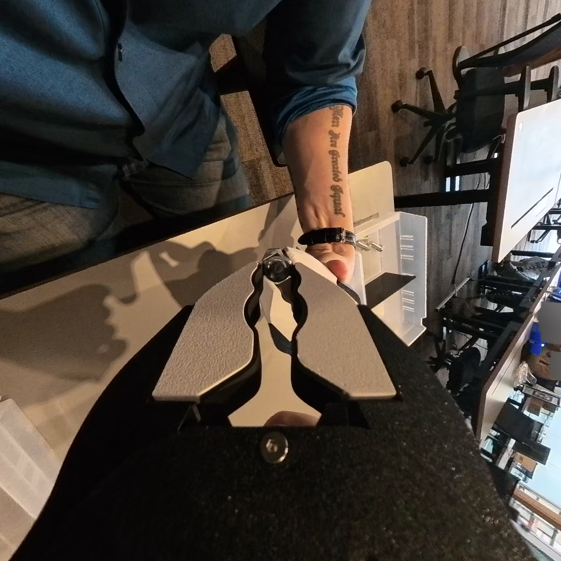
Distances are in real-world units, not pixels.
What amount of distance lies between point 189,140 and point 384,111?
178.9 centimetres

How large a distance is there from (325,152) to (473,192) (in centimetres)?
154.1

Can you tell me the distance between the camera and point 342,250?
0.306m

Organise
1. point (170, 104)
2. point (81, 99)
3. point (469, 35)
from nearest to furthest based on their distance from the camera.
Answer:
point (81, 99)
point (170, 104)
point (469, 35)

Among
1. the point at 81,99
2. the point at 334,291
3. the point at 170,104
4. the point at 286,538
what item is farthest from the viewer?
the point at 170,104

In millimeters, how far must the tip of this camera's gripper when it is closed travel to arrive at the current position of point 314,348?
76

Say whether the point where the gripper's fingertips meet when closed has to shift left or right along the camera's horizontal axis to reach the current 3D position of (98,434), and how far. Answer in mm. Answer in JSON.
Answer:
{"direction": "left", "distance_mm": 40}

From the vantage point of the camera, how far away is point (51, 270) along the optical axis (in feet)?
1.244

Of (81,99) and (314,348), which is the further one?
(81,99)

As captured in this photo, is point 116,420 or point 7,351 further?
point 7,351

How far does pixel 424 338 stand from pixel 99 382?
320.8cm

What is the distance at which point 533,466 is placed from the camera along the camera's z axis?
3.570m

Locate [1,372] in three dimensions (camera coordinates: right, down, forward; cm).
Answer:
(-29.2, 9.6, 24.6)

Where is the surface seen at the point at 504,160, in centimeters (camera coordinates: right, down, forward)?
(111.1, -59.7, 116.9)

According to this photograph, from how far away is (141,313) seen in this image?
0.310 metres

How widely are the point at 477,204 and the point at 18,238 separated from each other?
3902 mm

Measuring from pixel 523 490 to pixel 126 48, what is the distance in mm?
7095

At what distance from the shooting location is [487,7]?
7.063ft

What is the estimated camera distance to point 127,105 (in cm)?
23.4

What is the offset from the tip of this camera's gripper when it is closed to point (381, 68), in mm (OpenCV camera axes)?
(674, -1399, 1418)

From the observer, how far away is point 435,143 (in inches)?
79.19

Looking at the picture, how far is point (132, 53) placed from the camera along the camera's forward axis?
0.210 meters

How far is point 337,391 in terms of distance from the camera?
65 millimetres

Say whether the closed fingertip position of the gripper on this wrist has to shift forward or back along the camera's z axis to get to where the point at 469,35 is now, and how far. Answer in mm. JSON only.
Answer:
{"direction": "forward", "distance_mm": 1942}

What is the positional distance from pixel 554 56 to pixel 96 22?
3567 millimetres

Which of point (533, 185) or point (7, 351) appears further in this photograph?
point (533, 185)

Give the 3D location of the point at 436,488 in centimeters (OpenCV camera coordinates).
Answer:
(2.9, 3.9, 4.4)
